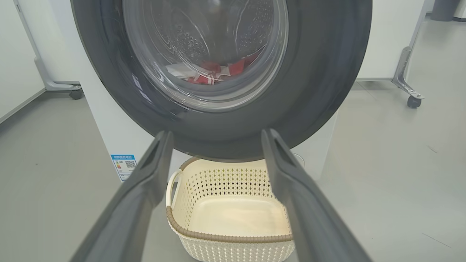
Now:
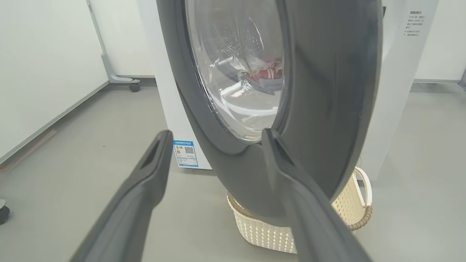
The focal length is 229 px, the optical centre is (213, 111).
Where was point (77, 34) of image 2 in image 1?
[3, 37]
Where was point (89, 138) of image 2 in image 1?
[20, 155]
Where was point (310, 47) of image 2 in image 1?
moved
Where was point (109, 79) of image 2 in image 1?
[46, 86]
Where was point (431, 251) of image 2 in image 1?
[371, 247]
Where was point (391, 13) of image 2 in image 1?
hidden
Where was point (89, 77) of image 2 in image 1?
[21, 85]
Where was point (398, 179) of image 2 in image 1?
[340, 176]
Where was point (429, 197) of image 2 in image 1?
[368, 192]
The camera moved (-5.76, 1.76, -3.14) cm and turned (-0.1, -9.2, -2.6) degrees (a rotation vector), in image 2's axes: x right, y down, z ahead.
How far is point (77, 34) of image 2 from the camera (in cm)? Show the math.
Same point in image 1: (3, 37)
Lens distortion: too large to triangulate
Depth by eye: about 109.6 cm
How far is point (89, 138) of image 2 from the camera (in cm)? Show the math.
Same point in image 1: (20, 155)
Lens distortion: too large to triangulate
Depth by eye: about 95.6 cm
